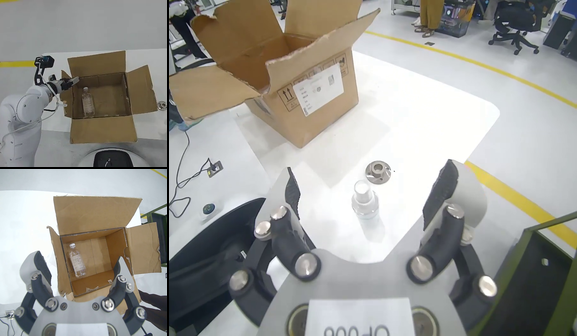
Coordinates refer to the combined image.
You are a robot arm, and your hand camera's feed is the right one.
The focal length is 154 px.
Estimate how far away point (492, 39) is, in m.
1.978
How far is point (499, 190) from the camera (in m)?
0.913
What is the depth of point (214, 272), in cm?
51.4
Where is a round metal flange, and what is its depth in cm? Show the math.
Pixel: (377, 173)
Edges: (365, 172), (390, 172)
Size in the image = 390 - 365 = 25 px
Real size ≈ 5.6 cm
Depth = focal length · real size / size in the image = 154 · 5.6 / 25 = 34.5 cm
